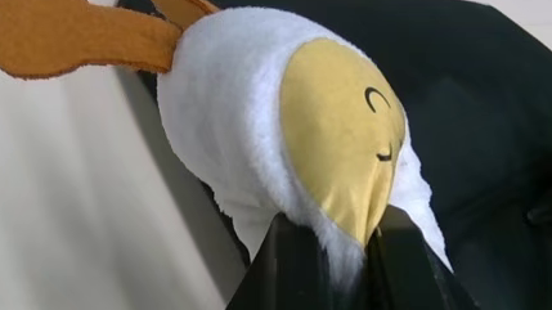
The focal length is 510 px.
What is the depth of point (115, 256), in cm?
19.7
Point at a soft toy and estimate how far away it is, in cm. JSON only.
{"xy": [278, 113], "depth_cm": 7.9}
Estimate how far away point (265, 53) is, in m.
0.083
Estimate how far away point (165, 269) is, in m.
0.202
